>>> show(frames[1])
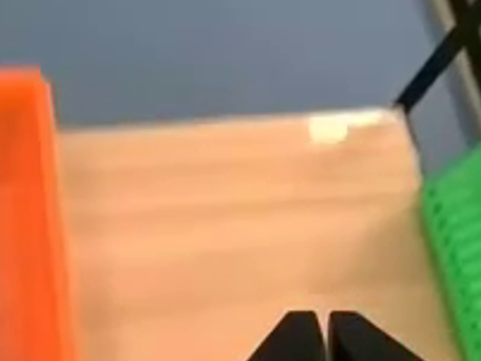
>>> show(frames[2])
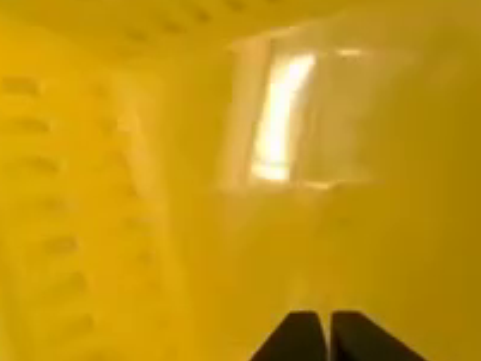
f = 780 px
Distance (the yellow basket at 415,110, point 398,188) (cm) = 1.7
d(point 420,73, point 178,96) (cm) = 5.6
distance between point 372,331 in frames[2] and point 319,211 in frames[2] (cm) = 8.4
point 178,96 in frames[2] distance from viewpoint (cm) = 18.5
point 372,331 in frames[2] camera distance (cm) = 9.7
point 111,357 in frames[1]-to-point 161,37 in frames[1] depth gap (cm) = 11.0
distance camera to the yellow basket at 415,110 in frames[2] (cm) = 17.5
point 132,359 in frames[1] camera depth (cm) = 27.8
